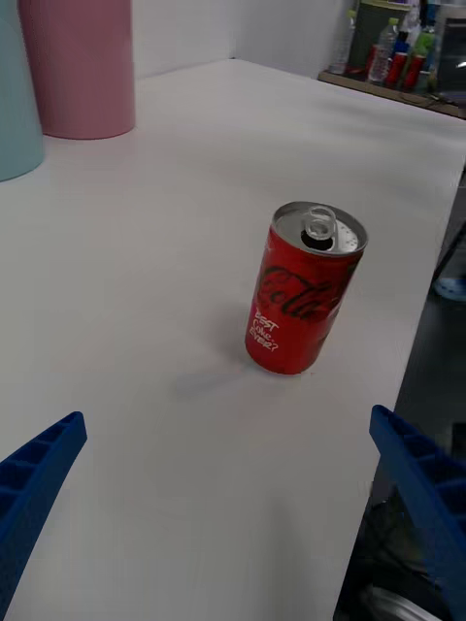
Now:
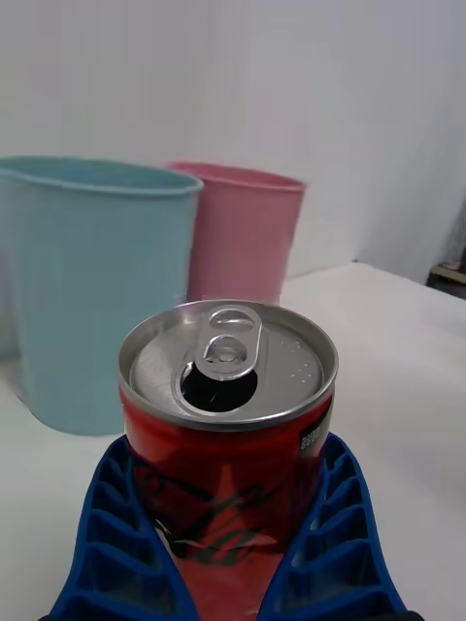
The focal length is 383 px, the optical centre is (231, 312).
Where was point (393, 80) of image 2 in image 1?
out of view
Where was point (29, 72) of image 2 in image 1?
out of view
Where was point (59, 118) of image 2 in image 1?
out of view
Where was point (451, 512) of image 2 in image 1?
[280, 203]
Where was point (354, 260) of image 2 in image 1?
[231, 57]
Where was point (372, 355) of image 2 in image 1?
[236, 124]
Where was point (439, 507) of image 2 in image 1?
[271, 202]
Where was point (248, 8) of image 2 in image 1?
out of view
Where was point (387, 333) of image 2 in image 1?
[254, 110]
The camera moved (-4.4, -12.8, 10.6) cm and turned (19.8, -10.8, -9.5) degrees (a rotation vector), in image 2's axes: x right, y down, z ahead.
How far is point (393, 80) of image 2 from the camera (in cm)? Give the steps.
Match in image 1: out of view, so can't triangulate
Estimated depth ≈ 75.7 cm
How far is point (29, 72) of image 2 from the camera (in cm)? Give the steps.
Match in image 1: out of view, so can't triangulate
Estimated depth ≈ 33.9 cm
